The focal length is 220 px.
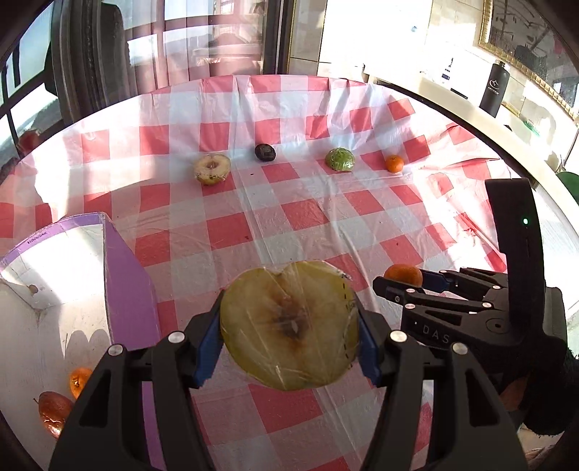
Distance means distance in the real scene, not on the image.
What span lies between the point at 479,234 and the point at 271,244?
421mm

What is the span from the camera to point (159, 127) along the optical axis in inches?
11.53

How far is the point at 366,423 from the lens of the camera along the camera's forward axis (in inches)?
6.16

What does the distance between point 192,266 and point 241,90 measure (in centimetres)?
30.0

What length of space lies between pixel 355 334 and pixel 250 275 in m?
0.055

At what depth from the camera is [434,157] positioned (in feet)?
1.217

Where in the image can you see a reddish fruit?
[54,411]

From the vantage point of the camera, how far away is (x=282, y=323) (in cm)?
9.1

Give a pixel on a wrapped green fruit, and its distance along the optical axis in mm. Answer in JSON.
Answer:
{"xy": [339, 159], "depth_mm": 403}

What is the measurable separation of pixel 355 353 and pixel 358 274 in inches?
7.72

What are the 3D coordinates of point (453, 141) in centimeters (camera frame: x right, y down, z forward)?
(33.5, -19.8, 33.0)

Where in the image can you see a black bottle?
[494, 91]

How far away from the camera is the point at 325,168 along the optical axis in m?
0.415

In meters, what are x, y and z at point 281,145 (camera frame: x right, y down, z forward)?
(-0.015, -0.190, 0.431)

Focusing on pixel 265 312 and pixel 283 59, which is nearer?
pixel 265 312

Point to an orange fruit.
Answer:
[80, 377]

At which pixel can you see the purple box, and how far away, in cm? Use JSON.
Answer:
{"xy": [127, 283], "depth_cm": 14.6}

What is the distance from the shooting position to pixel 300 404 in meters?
0.171

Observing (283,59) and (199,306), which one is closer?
(199,306)

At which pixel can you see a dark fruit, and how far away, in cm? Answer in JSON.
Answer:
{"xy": [265, 152], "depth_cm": 39.8}

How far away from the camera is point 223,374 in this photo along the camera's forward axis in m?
0.183

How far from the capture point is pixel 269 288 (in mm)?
100

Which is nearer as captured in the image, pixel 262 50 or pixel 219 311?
pixel 219 311
